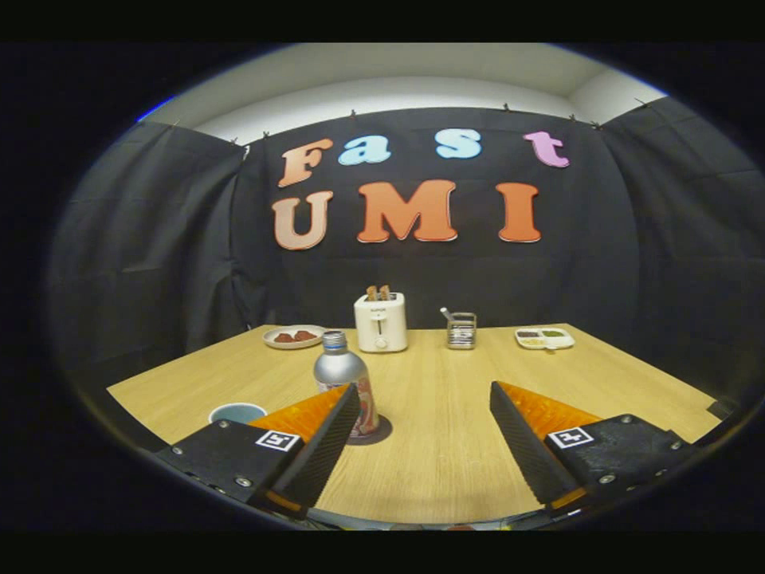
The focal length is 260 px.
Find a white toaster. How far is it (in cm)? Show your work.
Location: (380, 321)
Opposite edges: (355, 324), (405, 321)
Apparent size = sqrt((405 - 355)^2 + (324 - 321)^2) = 50 px
Real size ≈ 13.8 cm
Distance = focal length * real size / apparent size = 260 * 13.8 / 50 = 71.8 cm
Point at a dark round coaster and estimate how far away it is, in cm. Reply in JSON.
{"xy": [378, 434], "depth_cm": 32.5}
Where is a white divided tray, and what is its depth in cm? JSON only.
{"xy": [544, 337], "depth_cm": 69.1}
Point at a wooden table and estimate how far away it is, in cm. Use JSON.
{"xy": [442, 446], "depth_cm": 29.6}
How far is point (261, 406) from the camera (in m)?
0.376
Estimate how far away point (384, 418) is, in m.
0.376
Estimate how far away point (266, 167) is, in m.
0.915
